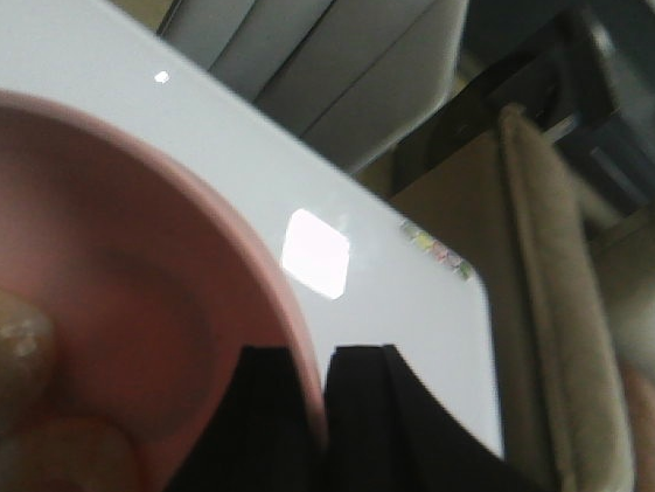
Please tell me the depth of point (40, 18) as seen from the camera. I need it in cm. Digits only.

51.3

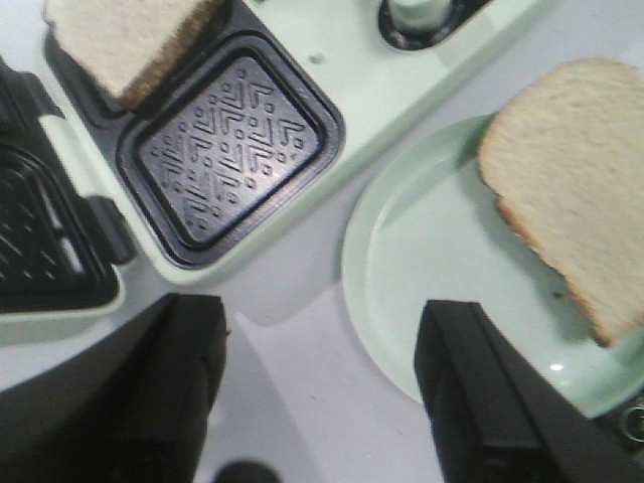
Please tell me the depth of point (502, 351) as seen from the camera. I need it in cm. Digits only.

9.3

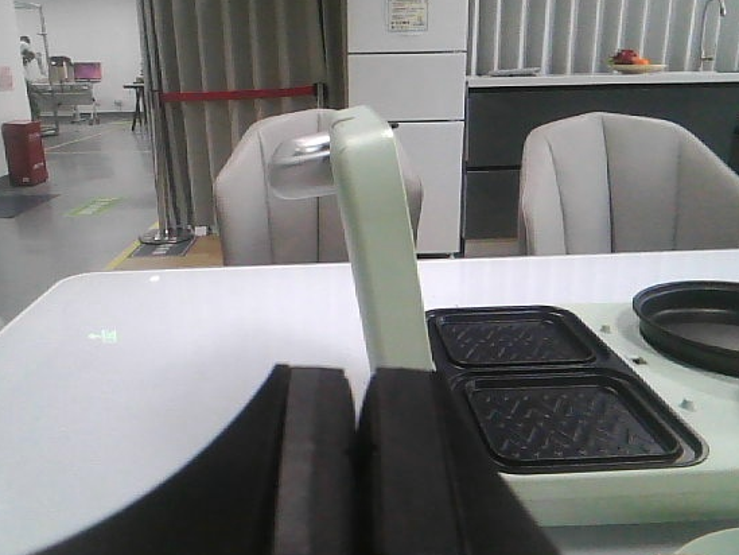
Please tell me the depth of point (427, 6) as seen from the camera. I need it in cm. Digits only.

313.6

